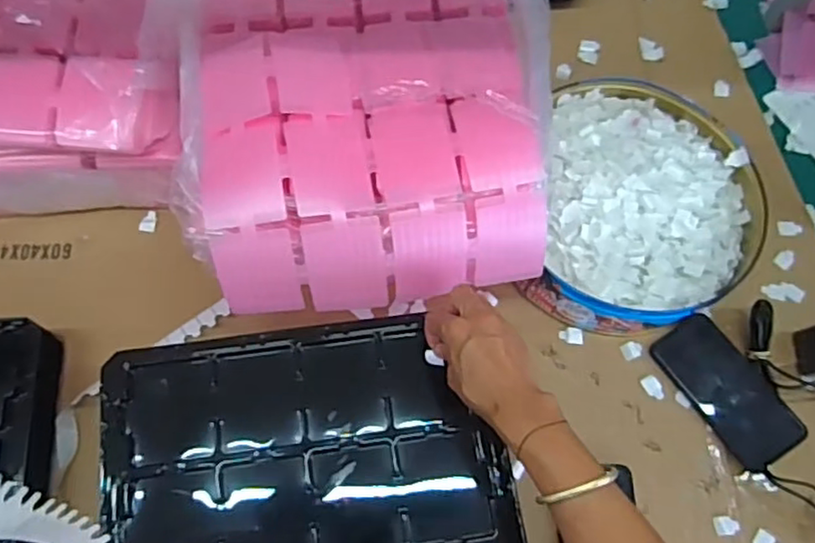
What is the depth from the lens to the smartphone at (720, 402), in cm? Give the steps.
Opposite edges: (676, 325), (783, 457)
Real size across the line of sight ~ 18.7 cm
Size in pixels = sqrt((783 - 676)**2 + (457 - 325)**2) = 170 px
Focal length ~ 660 px
Distance from the camera = focal length * real size / size in pixels = 660 * 18.7 / 170 = 72.6 cm
